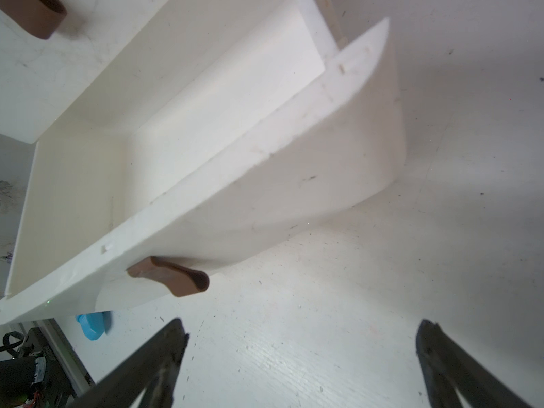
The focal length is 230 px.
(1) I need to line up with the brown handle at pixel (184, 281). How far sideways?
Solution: 6.2 cm left
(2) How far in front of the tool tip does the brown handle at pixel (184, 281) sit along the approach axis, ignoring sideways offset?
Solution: around 3.0 cm
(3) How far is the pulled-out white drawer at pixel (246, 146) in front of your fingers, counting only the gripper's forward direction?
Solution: around 1.1 cm
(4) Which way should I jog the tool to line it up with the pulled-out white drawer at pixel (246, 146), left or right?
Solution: left
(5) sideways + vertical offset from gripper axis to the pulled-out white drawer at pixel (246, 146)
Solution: 1.7 cm left / 7.0 cm up
